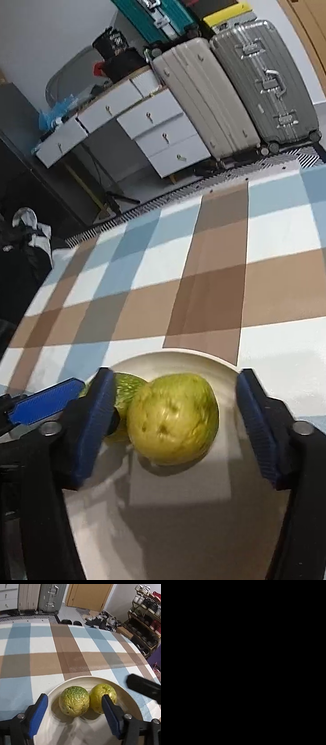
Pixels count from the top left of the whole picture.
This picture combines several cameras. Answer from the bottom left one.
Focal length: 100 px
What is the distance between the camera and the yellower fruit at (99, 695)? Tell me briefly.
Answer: 0.141 meters from the camera.
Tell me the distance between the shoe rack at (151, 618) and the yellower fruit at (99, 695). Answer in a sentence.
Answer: That's roughly 1.558 meters.
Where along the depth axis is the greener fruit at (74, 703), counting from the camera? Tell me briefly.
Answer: 0.123 meters from the camera.
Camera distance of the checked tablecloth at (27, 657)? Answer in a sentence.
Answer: Its depth is about 0.202 meters.
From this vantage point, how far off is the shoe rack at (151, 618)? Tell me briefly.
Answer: Somewhere near 1.112 meters.
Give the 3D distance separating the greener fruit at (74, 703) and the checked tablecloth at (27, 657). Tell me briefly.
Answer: approx 0.148 meters
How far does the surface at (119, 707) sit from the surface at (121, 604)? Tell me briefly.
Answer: Somewhere around 2.218 meters.
